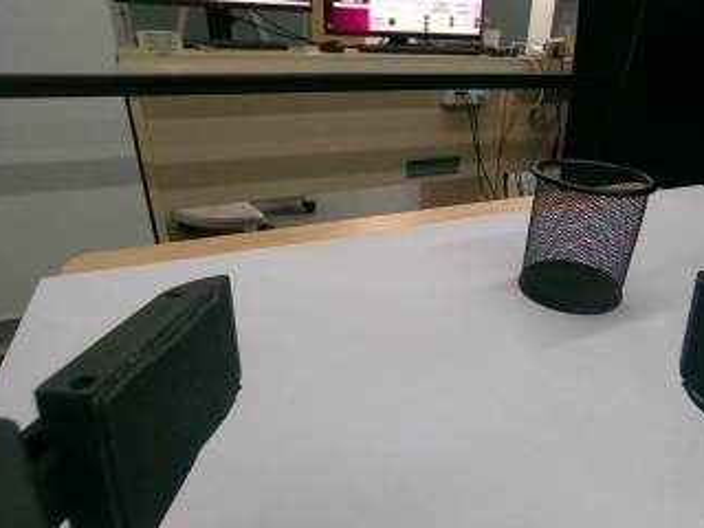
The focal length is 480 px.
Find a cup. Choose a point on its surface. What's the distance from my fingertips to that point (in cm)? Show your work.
Where the fingertips would meet: at (450, 295), depth ≈ 11.4 cm
Cup: at (584, 236), depth ≈ 33.8 cm
Forward = object depth - fingertip depth = 33.8 - 11.4 = 22.4 cm
Right of the fingertips ≈ 11.4 cm
Down from the fingertips ≈ -2.7 cm
Straight-line distance = sqrt(forward^2 + right^2 + down^2) = sqrt(22.4^2 + 11.4^2 + (-2.7)^2) = 25.3 cm
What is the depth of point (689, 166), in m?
1.240
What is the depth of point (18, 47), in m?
1.041
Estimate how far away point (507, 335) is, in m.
0.332
